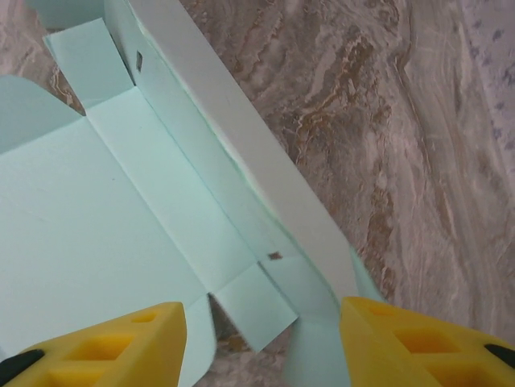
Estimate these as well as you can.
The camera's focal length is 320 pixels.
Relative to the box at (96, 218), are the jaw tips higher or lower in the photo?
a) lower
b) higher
a
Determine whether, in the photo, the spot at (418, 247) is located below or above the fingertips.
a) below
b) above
b
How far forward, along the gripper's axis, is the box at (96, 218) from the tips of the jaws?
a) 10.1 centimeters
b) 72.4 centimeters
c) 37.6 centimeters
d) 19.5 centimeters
a
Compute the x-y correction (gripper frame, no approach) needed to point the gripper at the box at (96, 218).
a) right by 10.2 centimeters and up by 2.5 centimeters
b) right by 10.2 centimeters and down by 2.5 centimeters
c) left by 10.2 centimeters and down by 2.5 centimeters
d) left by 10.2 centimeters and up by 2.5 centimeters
c
